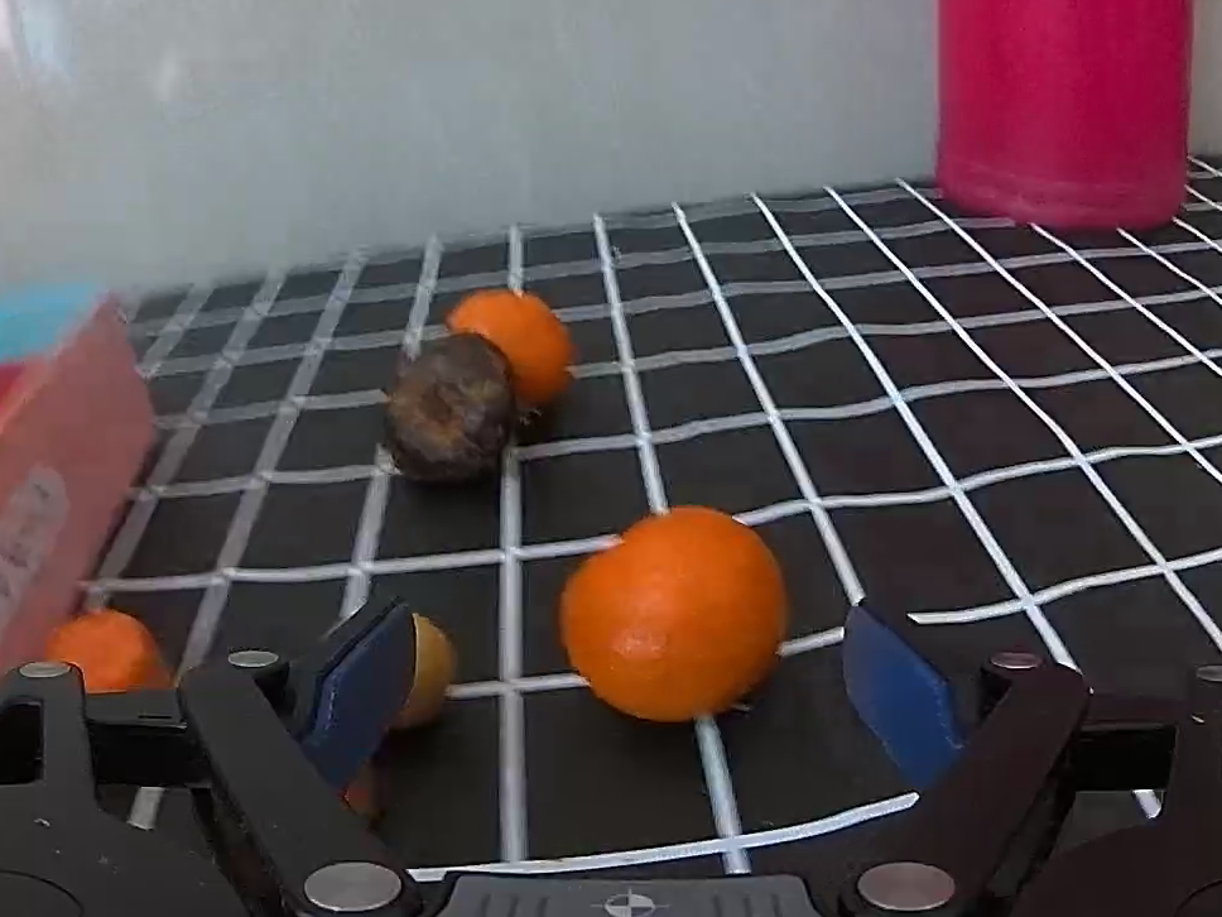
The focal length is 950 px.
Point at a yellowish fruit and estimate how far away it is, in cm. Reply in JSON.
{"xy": [444, 658], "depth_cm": 17.8}
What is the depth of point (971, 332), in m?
0.31
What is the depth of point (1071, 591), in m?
0.20
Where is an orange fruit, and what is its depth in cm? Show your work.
Pixel: (669, 618)
Edges: (589, 682), (771, 552)
Apparent span = √((771 - 589)² + (682 - 552)²) = 224 px
Actual span ≈ 4.1 cm
Depth = focal length · actual span / apparent span = 950 · 4.1 / 224 = 17.4 cm
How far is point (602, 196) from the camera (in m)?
0.48
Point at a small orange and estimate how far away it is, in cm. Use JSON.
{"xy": [109, 647], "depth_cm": 17.2}
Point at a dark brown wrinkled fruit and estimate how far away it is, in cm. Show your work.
Pixel: (452, 412)
Edges: (450, 336), (450, 481)
Apparent span = 481 - 336 = 145 px
Actual span ≈ 4.0 cm
Depth = focal length · actual span / apparent span = 950 · 4.0 / 145 = 26.2 cm
